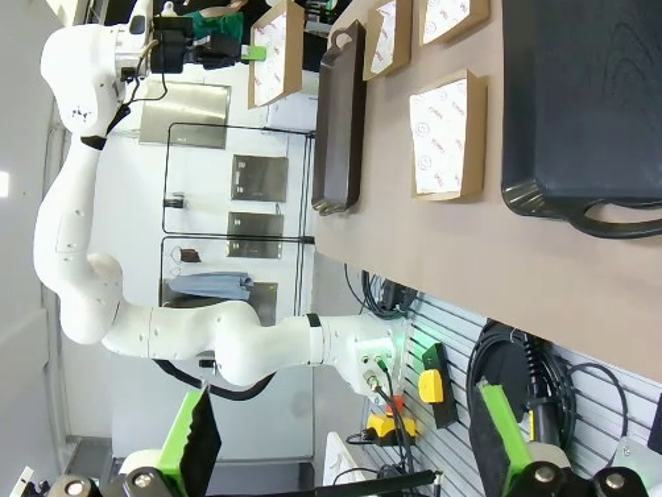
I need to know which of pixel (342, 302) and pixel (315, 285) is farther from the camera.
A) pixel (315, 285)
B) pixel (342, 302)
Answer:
A) pixel (315, 285)
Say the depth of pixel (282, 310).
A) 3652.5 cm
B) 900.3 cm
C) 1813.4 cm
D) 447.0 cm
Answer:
D) 447.0 cm
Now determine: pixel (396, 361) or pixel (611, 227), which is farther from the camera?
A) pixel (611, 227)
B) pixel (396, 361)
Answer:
B) pixel (396, 361)
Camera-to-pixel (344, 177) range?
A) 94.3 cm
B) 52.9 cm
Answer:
A) 94.3 cm
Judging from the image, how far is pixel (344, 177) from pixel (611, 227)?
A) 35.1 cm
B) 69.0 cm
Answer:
B) 69.0 cm
